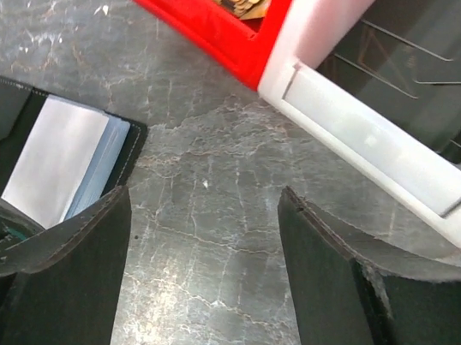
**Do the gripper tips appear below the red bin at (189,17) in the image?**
Yes.

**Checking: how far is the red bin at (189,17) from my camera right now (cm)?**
21.3cm or so.

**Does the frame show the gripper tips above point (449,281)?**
Yes.

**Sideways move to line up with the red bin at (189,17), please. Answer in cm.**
Around 0.9cm left.

